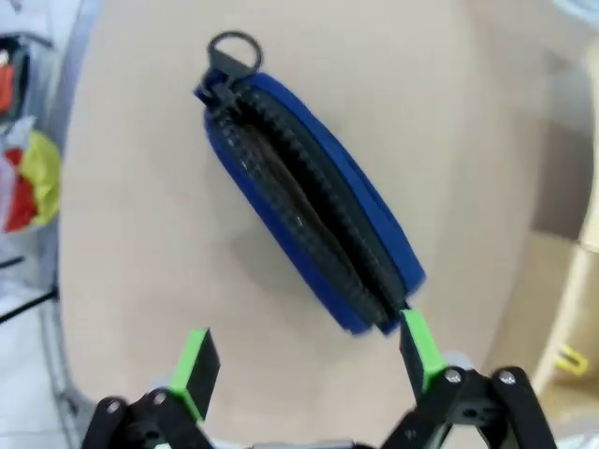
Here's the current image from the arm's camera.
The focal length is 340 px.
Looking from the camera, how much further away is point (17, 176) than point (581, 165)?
0.614 m.
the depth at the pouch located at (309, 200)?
0.210 m.
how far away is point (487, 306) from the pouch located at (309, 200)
0.239 m.
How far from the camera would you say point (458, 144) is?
0.291 m.
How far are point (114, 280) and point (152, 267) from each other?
0.049 m.
